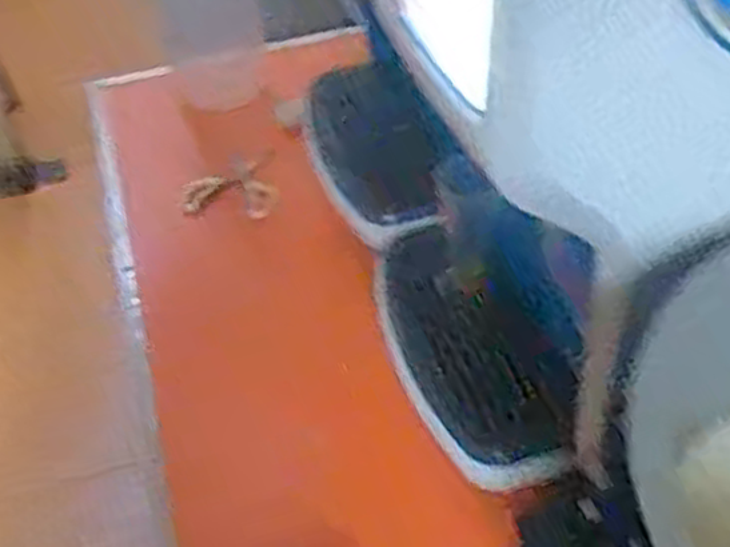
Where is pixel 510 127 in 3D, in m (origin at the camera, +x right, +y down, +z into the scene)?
(0.073, -0.073, 0.489)

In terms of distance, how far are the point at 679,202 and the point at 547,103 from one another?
0.380ft

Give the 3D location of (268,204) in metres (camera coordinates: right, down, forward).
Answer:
(-0.108, -0.077, 1.082)

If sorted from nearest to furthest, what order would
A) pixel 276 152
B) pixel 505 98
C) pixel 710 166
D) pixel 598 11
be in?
pixel 598 11 < pixel 505 98 < pixel 710 166 < pixel 276 152

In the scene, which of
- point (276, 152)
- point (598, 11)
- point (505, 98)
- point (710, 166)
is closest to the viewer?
point (598, 11)

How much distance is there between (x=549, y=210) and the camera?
54.3cm

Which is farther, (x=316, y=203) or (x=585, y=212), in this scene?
(x=316, y=203)

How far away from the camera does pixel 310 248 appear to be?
1083 mm

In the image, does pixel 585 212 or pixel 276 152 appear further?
pixel 276 152

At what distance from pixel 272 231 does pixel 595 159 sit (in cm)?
61.2

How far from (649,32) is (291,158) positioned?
65.5 cm

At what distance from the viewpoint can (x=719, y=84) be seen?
0.48 m

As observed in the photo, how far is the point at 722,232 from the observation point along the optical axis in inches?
22.05

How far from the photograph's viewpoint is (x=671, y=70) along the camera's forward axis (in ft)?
1.53

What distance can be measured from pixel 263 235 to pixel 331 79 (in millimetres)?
189

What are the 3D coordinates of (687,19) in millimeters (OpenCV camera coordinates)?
(146, -115, 442)

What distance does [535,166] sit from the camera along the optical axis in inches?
20.29

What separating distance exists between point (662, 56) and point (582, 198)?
100 mm

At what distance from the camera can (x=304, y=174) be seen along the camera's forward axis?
107.2 cm

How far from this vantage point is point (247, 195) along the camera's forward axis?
1075 millimetres

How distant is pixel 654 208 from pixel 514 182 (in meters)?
0.09

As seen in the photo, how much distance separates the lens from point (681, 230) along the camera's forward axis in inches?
21.98

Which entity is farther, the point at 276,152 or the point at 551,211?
the point at 276,152
